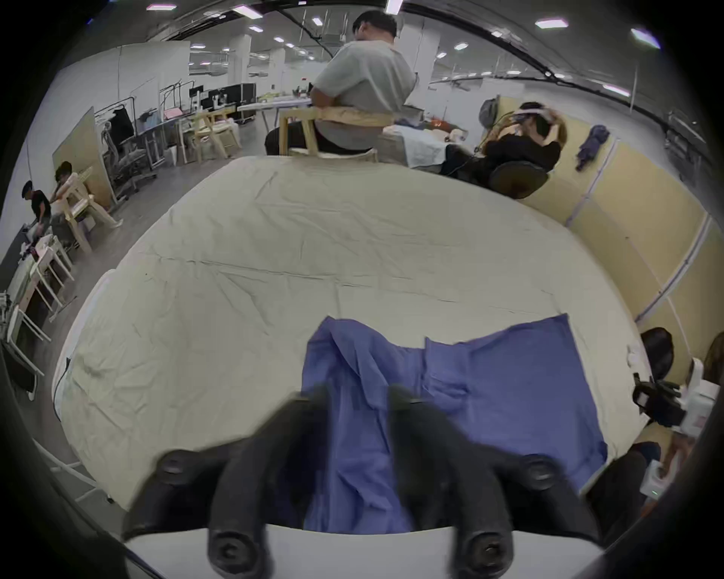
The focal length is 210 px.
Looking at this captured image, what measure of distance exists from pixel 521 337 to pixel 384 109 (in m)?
0.991

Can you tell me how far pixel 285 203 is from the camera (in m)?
0.487

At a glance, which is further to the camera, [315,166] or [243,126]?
[243,126]

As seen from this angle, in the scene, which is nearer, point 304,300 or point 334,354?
point 334,354

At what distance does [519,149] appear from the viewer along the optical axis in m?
0.830

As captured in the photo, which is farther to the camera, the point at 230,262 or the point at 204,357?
the point at 230,262

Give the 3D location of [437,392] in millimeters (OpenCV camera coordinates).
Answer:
(100, 134, 253)

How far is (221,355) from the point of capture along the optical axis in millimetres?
242

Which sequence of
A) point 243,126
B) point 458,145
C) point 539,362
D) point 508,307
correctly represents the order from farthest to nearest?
point 243,126, point 458,145, point 508,307, point 539,362

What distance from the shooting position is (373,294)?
344mm

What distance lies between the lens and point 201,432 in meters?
0.174

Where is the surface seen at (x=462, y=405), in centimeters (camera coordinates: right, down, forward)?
(13.5, 15.5, 24.4)

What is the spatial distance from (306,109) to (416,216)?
74.2 centimetres

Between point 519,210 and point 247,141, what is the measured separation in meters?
3.883

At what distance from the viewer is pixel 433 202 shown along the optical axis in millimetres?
609

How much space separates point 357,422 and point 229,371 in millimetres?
174

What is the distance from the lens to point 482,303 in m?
0.364

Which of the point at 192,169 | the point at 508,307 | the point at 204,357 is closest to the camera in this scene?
the point at 204,357

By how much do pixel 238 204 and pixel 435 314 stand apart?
1.733 ft

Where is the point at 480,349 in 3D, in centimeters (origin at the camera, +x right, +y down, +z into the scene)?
(19.0, 9.4, 30.2)

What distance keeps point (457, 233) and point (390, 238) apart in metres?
0.199

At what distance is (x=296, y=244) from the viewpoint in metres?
0.396

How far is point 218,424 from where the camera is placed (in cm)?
18.8
